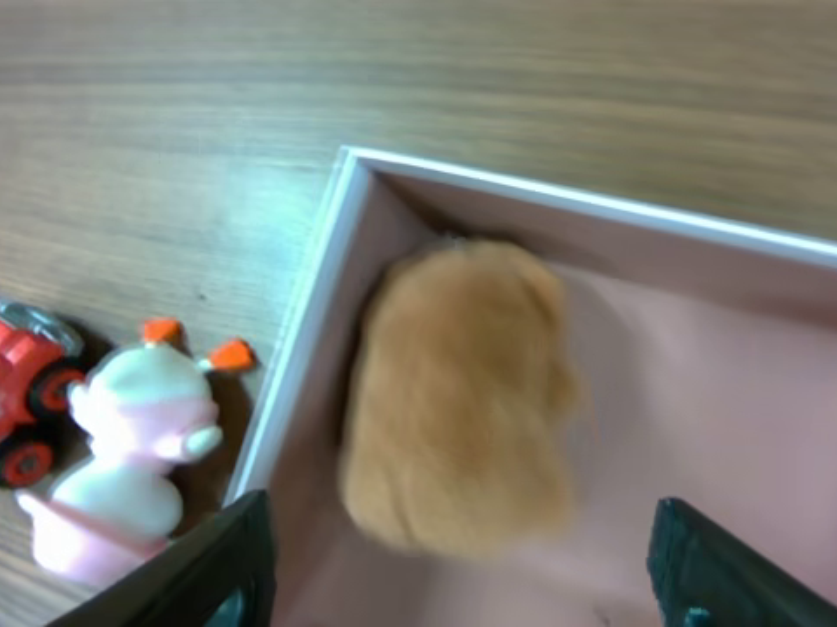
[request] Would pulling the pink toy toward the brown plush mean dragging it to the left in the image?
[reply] No
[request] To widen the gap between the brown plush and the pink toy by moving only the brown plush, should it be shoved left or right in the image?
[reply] Right
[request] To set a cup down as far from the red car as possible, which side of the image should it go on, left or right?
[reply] Right
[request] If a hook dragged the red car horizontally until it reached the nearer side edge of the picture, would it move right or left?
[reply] Left
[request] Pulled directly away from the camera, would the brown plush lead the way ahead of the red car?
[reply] No
